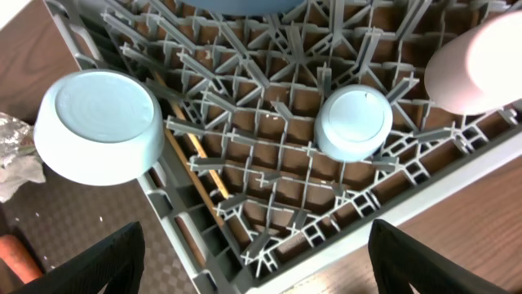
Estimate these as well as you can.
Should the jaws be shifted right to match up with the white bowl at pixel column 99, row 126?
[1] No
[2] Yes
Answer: 1
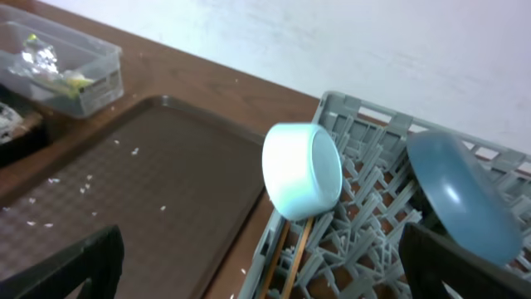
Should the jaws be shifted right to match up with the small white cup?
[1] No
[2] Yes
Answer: 2
